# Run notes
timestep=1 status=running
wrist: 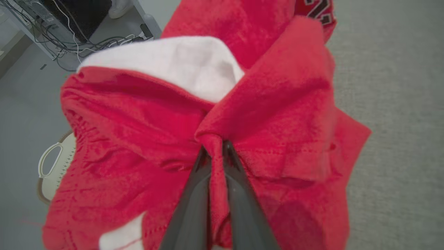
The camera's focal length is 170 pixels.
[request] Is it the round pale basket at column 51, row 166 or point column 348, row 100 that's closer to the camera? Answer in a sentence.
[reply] In the depth comparison of the round pale basket at column 51, row 166 and point column 348, row 100, the closer one is point column 348, row 100.
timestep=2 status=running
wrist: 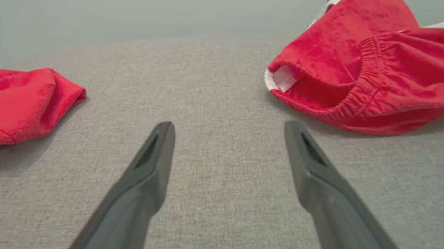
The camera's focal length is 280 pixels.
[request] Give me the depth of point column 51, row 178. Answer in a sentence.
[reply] In this image, the depth of point column 51, row 178 is roughly 21.4 centimetres.
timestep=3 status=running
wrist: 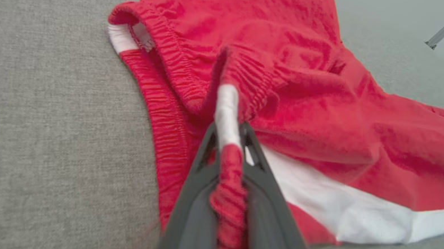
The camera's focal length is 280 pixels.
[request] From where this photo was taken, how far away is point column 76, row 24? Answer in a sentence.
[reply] In this image, the depth of point column 76, row 24 is roughly 17.7 centimetres.
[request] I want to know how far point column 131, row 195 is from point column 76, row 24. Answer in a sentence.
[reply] The Euclidean distance from point column 131, row 195 to point column 76, row 24 measures 12.0 centimetres.
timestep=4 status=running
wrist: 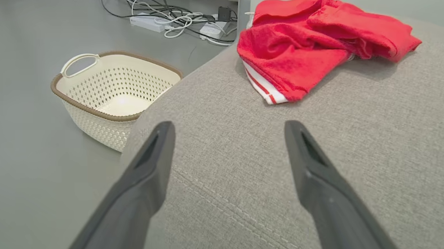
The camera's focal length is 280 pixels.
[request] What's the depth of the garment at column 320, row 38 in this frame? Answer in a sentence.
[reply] The garment at column 320, row 38 has a depth from the camera of 26.6 centimetres.
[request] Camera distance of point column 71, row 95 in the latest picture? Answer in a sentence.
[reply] As far as I can tell, point column 71, row 95 in the latest picture is 71.4 centimetres from the camera.
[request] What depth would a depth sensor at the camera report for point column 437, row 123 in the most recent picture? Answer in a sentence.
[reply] The depth of point column 437, row 123 in the most recent picture is 22.3 centimetres.
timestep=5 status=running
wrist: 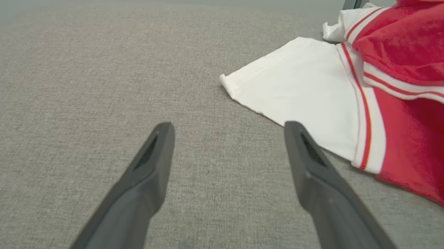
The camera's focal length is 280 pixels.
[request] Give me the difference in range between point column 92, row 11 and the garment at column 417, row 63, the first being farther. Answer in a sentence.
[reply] The additional distance from the camera to point column 92, row 11, beyond the garment at column 417, row 63, is 16.2 centimetres.
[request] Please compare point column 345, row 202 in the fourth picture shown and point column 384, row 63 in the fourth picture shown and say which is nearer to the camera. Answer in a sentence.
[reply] Between point column 384, row 63 in the fourth picture shown and point column 345, row 202 in the fourth picture shown, the nearer to the camera turns out to be point column 345, row 202 in the fourth picture shown.
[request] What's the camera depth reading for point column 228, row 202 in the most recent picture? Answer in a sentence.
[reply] The estimated depth of point column 228, row 202 in the most recent picture from the camera is 16.6 centimetres.
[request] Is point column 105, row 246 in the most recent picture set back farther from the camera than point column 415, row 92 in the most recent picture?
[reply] no
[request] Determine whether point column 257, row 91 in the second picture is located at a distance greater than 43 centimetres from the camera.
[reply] no
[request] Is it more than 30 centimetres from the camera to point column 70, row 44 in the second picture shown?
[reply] yes
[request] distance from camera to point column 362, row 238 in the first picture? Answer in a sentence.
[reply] The distance between the lens and point column 362, row 238 in the first picture is 9.3 centimetres.
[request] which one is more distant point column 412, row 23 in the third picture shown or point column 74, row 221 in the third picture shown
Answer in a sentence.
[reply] Ranking point column 412, row 23 in the third picture shown and point column 74, row 221 in the third picture shown by depth, the farther comes out as point column 412, row 23 in the third picture shown.
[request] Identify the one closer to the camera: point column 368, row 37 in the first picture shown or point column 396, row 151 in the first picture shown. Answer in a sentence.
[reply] Measured from the camera, the closer of point column 368, row 37 in the first picture shown and point column 396, row 151 in the first picture shown is point column 396, row 151 in the first picture shown.
